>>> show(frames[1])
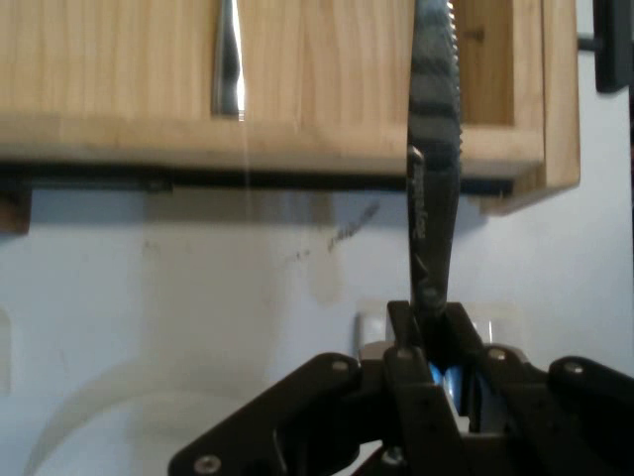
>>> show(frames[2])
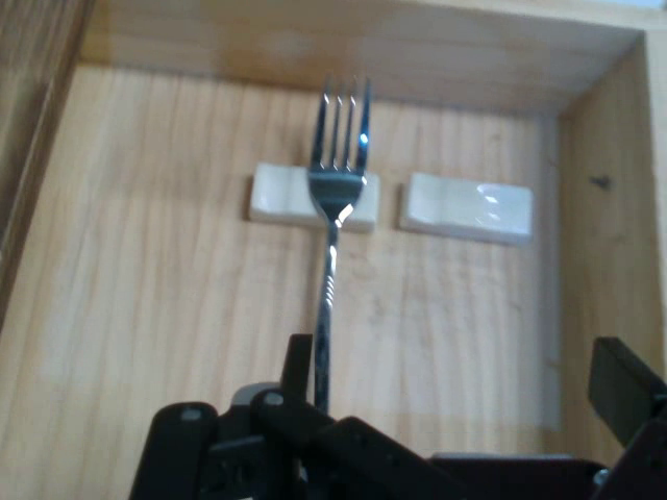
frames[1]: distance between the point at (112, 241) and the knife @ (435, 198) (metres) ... 0.260
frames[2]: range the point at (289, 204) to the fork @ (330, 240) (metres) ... 0.033
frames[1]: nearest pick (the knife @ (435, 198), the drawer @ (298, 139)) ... knife
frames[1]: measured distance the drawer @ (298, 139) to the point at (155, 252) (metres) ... 0.138
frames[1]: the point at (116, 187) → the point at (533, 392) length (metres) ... 0.273
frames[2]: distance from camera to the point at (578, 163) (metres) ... 0.391
